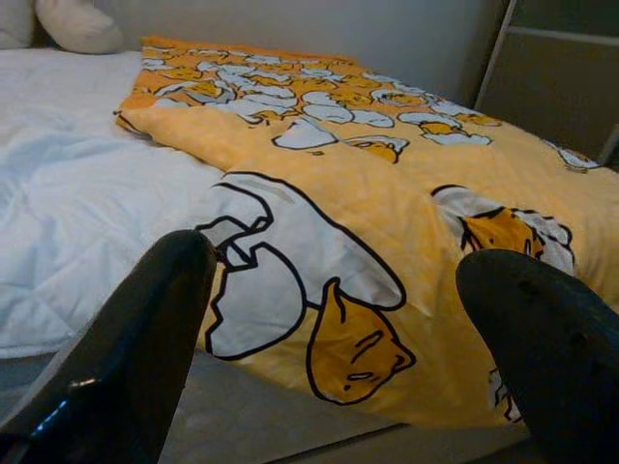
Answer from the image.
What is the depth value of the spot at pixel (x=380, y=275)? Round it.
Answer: about 42 centimetres
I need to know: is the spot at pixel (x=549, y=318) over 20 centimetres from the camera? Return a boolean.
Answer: false
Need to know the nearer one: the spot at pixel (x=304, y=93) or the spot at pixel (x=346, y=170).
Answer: the spot at pixel (x=346, y=170)
